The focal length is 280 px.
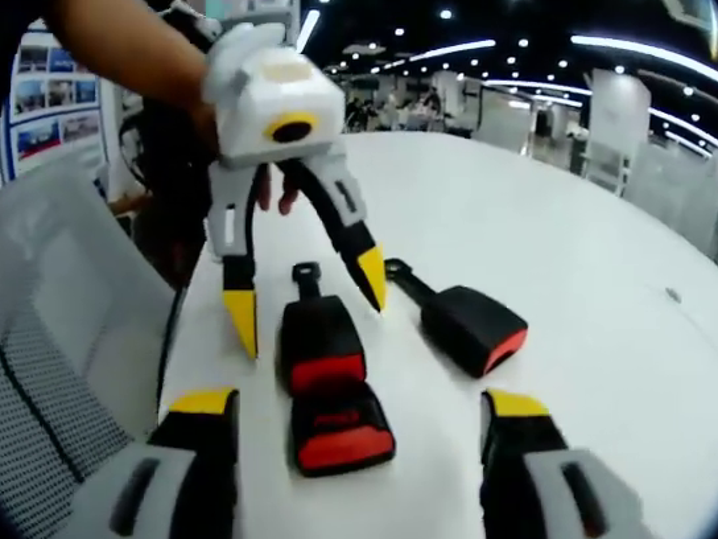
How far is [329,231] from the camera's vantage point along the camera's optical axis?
204mm

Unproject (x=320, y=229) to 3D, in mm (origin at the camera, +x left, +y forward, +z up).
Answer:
(52, 367, 54)

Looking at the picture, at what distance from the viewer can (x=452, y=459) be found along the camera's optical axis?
122 millimetres

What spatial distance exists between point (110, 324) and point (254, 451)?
0.491 ft

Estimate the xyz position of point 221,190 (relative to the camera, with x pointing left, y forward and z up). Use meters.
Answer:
(0.091, 0.164, 0.053)

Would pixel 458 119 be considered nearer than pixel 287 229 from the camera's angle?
No

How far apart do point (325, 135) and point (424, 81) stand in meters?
5.954

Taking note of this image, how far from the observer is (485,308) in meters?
0.182

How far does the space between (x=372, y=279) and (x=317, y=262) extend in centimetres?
10.8

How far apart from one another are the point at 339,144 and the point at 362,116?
5.476 m

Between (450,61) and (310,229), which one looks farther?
(450,61)

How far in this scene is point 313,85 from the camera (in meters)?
0.120

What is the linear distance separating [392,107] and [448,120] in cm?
113.4

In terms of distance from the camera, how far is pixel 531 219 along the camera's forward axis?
40.0 cm

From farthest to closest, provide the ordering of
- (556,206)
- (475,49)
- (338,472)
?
(475,49), (556,206), (338,472)

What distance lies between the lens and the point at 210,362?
0.585ft

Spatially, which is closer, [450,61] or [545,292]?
[545,292]

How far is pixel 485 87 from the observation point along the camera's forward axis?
168.03 inches

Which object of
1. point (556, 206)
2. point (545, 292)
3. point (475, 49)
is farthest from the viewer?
point (475, 49)

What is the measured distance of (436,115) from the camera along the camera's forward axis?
15.761 ft

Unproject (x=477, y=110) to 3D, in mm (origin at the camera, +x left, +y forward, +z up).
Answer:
(-2388, 4551, 3165)

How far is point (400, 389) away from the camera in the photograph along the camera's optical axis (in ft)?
0.544

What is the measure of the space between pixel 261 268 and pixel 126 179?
5.211ft
